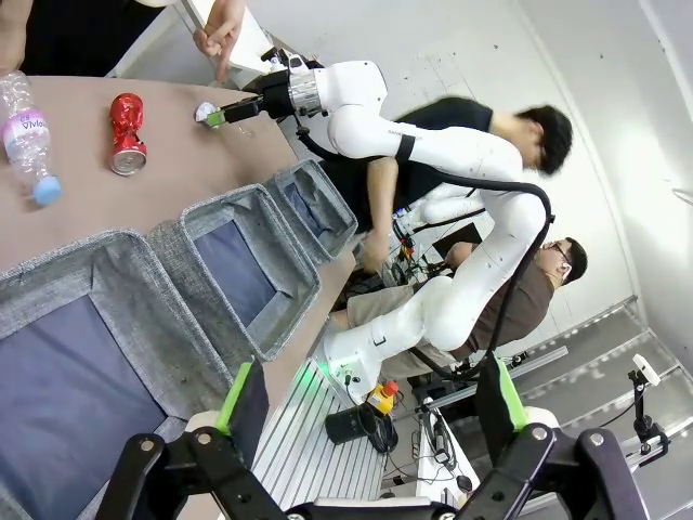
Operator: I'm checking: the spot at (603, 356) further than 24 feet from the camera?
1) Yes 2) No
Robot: 2)
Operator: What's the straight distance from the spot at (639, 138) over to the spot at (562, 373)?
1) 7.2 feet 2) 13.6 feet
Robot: 1)
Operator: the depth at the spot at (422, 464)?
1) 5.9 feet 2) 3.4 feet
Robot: 2)
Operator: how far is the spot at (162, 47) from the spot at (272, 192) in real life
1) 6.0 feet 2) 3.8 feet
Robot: 2)
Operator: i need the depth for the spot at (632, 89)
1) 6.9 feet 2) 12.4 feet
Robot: 1)
